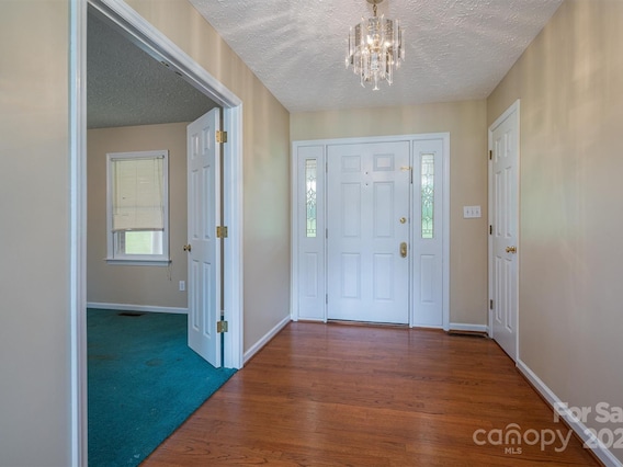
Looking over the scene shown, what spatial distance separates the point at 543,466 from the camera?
1524mm

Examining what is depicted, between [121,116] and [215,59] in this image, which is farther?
[121,116]

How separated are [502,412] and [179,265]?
3692 mm

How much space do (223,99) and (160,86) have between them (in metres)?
1.05

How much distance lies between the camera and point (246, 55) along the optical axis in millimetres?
2523

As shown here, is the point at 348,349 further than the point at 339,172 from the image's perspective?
No

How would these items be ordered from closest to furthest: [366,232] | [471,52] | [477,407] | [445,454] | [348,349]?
[445,454]
[477,407]
[471,52]
[348,349]
[366,232]

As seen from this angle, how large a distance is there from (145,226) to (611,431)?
4.64 meters

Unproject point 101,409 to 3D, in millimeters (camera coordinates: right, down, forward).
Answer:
(-1257, 1055, 1987)

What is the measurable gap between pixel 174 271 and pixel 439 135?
3.53 metres

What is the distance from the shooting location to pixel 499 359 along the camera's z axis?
8.93 feet

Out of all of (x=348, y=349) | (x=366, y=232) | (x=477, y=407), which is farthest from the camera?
(x=366, y=232)

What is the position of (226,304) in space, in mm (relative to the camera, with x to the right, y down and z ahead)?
(-661, 552, 2572)

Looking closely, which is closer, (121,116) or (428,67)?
(428,67)

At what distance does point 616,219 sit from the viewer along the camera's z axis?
56.8 inches

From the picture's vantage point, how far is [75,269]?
125cm

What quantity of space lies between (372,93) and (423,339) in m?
2.45

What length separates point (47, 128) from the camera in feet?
3.77

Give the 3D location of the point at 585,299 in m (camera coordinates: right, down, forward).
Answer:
(1.42, 0.34, 1.69)

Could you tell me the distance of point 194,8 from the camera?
197cm

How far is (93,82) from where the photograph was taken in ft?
9.66

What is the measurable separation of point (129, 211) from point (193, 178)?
201 centimetres

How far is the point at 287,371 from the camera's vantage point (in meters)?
2.53
